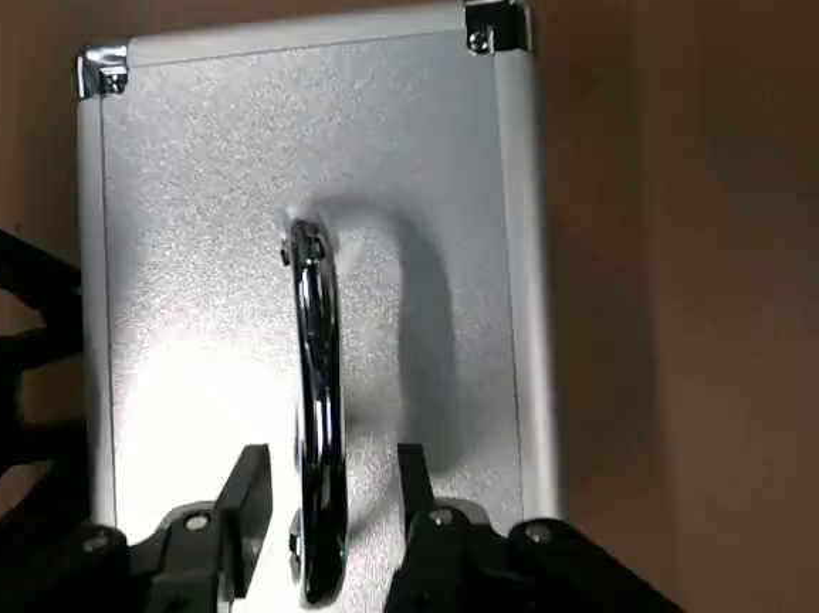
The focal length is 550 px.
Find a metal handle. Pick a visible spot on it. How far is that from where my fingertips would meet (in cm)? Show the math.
Where the fingertips would meet: at (336, 467), depth ≈ 15.6 cm
Metal handle: at (322, 520), depth ≈ 14.0 cm
Forward = object depth - fingertip depth = 14.0 - 15.6 = -1.6 cm
Right of the fingertips ≈ -0.3 cm
Down from the fingertips ≈ 0.8 cm
Total distance = √(forward² + right² + down²) = √((-1.6)² + (-0.3)² + 0.8²) = 1.8 cm
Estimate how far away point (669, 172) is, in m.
0.310
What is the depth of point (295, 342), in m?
0.174
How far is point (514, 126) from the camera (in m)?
0.168
